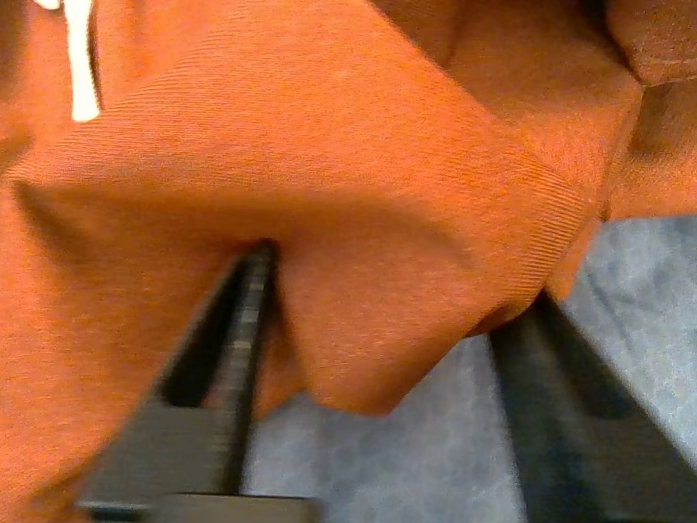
Depth comparison of the surface at [440, 511] and the surface at [550, 425]: the farther is the surface at [440, 511].
The camera's distance to the surface at [475, 74] comes out to 14 cm.
From the viewpoint of this photo, the surface at [500, 94] is 13 cm away.
Seen from the camera, the surface at [623, 351] lies at a depth of 14 cm.
